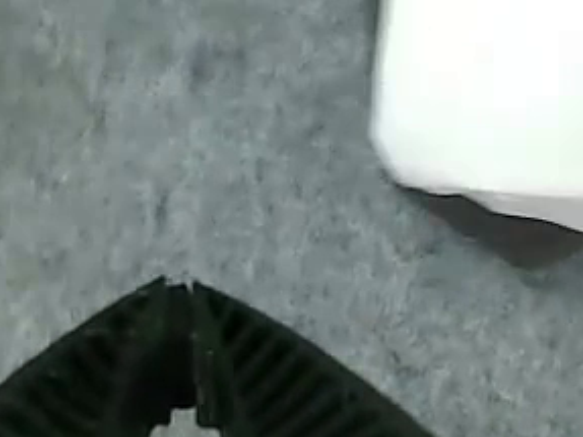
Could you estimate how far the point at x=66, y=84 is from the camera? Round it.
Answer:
about 21 cm
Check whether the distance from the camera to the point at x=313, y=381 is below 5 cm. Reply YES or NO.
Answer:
NO
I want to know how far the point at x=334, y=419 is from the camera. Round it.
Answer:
about 11 cm
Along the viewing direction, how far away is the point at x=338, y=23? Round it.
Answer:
about 21 cm
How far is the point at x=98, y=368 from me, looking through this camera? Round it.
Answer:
about 11 cm
